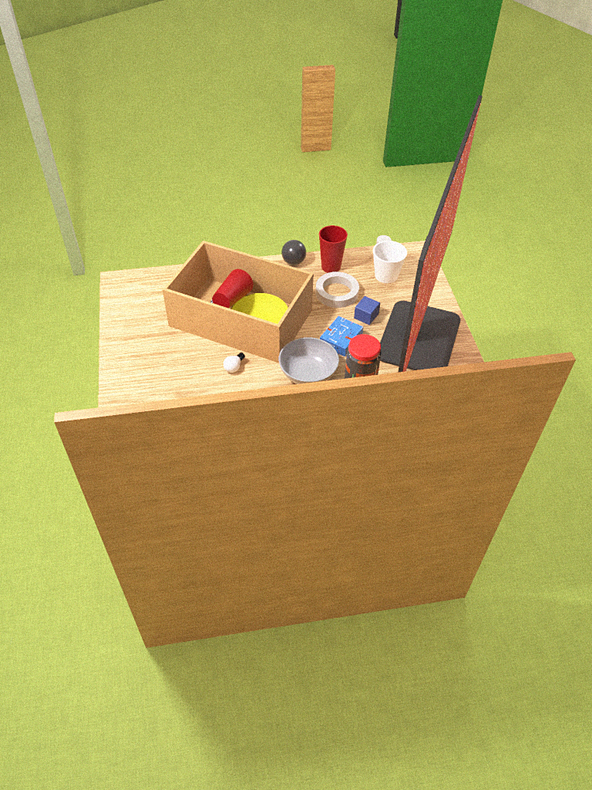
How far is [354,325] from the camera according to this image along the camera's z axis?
172.3 centimetres

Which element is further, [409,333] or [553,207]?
[553,207]

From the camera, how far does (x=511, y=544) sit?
219.0 cm

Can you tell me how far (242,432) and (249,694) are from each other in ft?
3.114

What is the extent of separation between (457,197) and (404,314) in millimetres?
306

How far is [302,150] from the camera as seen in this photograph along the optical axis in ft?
11.706

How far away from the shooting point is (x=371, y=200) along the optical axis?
3.323 metres

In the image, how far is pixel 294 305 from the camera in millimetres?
1640

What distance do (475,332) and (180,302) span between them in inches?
58.18

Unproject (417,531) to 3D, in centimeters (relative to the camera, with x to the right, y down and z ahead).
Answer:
(29.1, 32.6, 170.3)

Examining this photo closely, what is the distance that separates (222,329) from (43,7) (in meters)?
3.678

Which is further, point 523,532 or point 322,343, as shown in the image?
point 523,532

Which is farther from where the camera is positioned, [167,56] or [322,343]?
[167,56]

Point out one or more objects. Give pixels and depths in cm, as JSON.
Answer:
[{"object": "jar", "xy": [362, 356], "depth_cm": 149.2}, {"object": "monitor", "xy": [435, 319], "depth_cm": 176.5}]

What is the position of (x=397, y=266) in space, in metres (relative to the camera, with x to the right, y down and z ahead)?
(0.259, -0.328, 1.814)

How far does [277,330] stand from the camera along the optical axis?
1.597 meters

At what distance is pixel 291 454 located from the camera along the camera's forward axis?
1.370m

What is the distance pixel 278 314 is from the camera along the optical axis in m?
1.764
